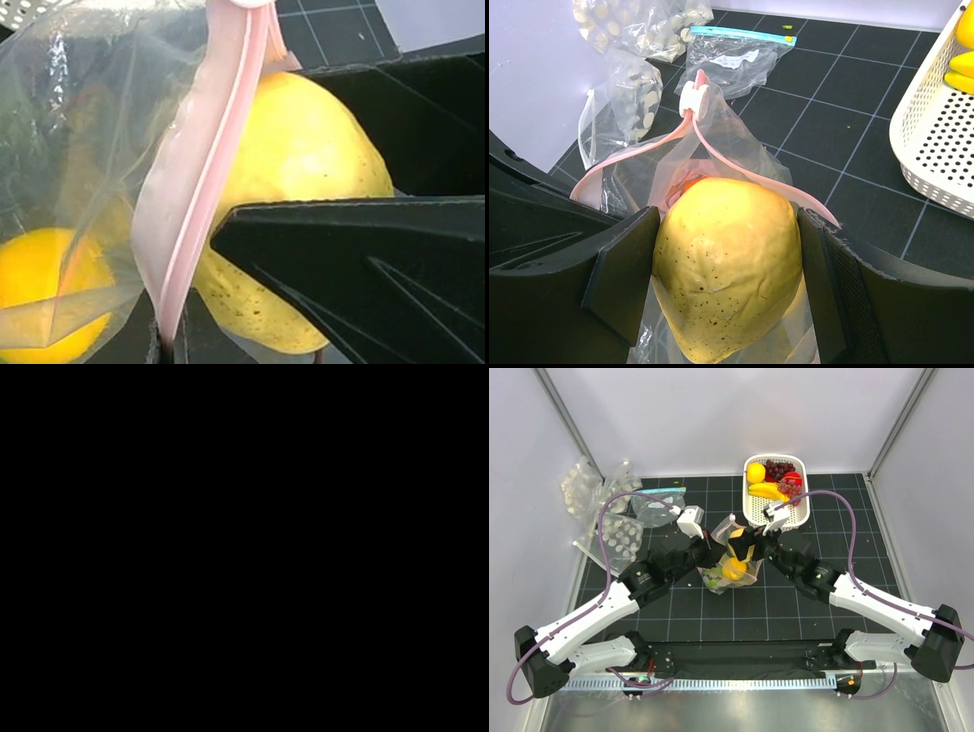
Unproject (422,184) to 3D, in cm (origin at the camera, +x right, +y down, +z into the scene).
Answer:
(6.4, 0.1, 20.5)

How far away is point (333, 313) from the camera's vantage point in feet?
0.448

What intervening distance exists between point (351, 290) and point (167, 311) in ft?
0.146

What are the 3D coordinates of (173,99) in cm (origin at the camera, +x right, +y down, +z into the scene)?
(-1.7, -1.9, 13.2)

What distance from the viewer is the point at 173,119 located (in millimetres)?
127

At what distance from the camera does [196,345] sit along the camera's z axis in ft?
0.319

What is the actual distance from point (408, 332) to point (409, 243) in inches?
1.04

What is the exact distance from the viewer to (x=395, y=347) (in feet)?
0.448

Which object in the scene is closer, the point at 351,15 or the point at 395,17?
the point at 351,15

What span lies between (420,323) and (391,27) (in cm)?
67.1

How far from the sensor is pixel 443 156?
19.7cm

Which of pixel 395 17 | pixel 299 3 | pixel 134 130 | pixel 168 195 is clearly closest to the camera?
pixel 168 195

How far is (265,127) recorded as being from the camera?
143 mm

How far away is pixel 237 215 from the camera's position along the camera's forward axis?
0.131 m

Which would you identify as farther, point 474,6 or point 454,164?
point 474,6

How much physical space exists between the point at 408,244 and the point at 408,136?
83mm

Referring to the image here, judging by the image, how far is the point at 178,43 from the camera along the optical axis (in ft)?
0.434

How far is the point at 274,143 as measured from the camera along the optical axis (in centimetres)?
14.2

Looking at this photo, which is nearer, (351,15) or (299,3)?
(299,3)

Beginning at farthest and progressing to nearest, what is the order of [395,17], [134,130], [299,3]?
[395,17]
[299,3]
[134,130]

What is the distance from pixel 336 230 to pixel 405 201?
0.018m

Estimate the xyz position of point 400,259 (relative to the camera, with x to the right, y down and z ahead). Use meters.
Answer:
(0.034, 0.017, 0.121)
